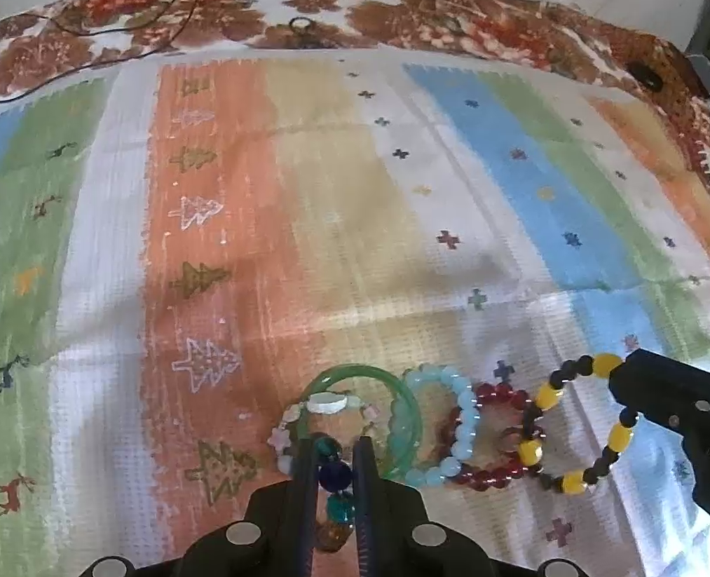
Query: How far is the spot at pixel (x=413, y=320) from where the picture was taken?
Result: Around 290 mm.
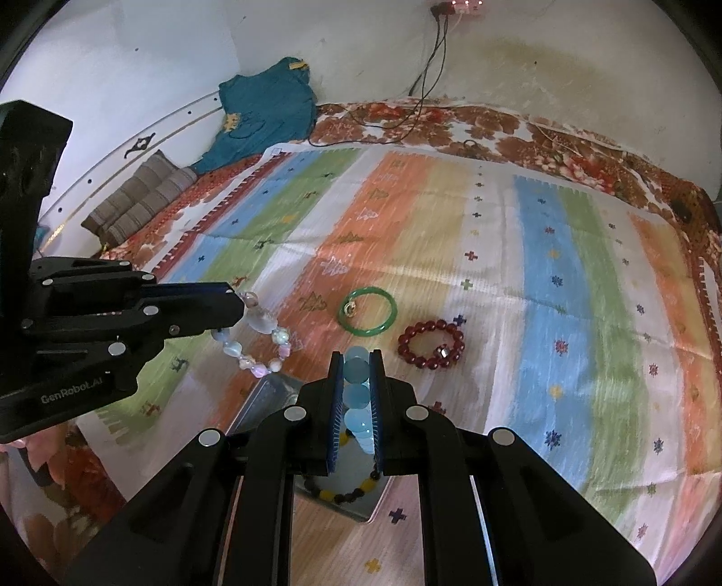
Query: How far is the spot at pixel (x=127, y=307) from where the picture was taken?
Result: Around 95 mm.
